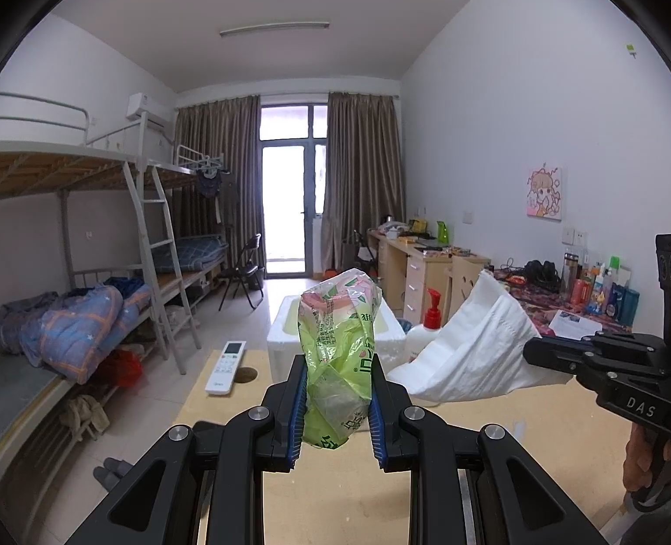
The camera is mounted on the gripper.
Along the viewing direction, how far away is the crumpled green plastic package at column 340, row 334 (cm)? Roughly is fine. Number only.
11
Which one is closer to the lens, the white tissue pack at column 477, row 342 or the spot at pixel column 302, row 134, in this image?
white tissue pack at column 477, row 342
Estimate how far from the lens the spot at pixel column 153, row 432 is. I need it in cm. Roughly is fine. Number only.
98
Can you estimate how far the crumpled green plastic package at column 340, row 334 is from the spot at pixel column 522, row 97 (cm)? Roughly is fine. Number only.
196
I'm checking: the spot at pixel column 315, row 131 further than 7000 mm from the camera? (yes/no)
No.
